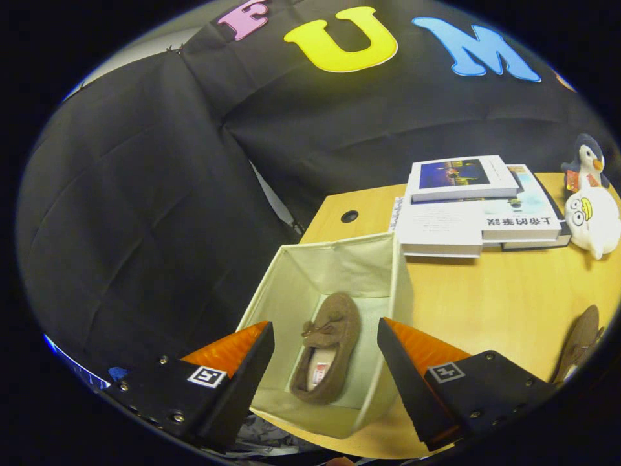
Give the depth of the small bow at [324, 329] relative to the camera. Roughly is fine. ~13 inches.
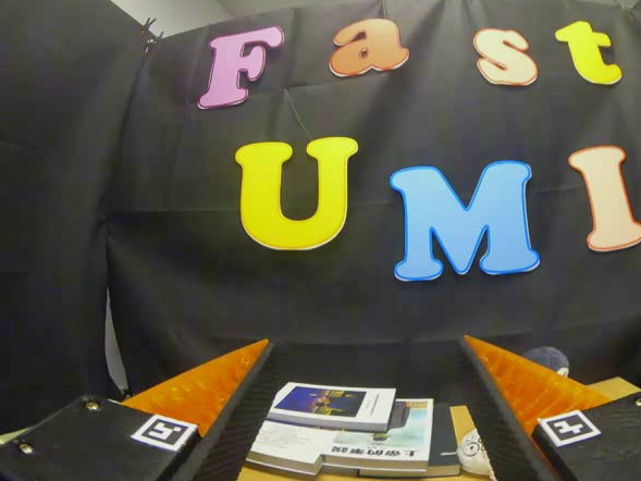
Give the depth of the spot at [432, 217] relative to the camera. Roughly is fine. ~32 inches.
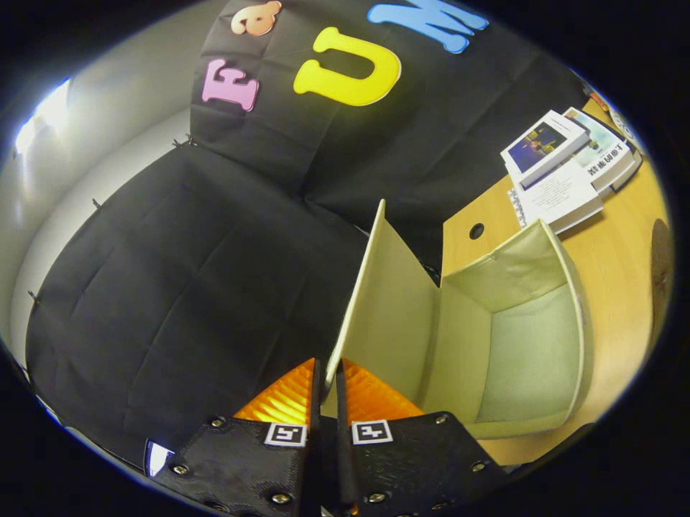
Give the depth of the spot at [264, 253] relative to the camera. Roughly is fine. ~31 inches.
